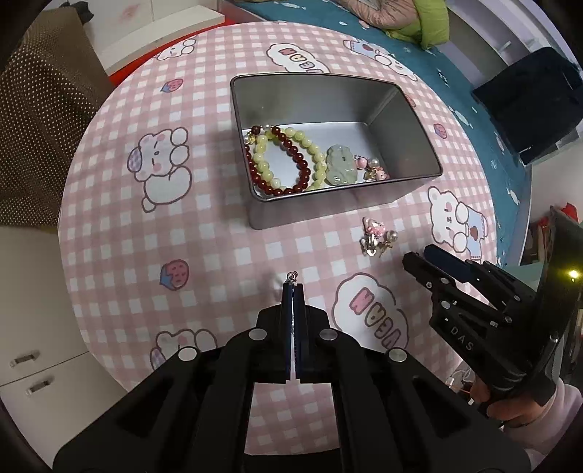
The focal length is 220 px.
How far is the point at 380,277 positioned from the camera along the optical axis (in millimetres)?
184

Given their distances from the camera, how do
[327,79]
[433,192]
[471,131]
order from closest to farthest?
[327,79] < [433,192] < [471,131]

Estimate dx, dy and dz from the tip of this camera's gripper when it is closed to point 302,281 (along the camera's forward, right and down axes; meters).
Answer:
(0.040, 0.009, 0.002)

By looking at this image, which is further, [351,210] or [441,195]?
[441,195]

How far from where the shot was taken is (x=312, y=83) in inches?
5.52

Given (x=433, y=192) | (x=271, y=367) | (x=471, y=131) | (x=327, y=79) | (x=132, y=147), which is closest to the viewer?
(x=271, y=367)

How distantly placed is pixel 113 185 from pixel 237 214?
0.407ft

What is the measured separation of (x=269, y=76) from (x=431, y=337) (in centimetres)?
27.8

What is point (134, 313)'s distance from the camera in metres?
0.14

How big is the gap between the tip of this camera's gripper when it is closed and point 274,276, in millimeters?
38

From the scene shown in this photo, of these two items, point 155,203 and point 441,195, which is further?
point 441,195

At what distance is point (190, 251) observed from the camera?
0.16 meters

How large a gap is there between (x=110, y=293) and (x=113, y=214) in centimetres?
6.7

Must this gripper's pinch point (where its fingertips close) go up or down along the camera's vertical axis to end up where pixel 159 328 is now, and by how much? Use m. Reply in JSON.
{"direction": "down", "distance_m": 0.038}

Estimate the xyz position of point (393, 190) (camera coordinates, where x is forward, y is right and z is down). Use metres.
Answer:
(0.151, 0.075, -0.032)

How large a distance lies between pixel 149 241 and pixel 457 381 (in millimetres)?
376

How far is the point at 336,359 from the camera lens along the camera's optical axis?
2.57 inches

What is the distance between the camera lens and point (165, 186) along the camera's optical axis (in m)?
0.16

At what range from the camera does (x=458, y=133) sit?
10.13 inches

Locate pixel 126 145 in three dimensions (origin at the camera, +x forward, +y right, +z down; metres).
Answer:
(0.159, -0.159, -0.086)

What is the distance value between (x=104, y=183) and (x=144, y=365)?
0.541ft

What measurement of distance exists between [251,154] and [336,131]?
0.09m

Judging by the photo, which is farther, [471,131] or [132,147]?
[471,131]

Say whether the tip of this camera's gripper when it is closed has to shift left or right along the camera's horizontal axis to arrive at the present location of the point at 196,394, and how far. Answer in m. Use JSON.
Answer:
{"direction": "left", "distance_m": 0.030}

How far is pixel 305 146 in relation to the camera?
18.6 cm

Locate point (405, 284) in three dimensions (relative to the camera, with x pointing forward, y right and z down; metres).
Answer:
(0.187, 0.106, 0.047)

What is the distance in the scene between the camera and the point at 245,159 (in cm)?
10.8
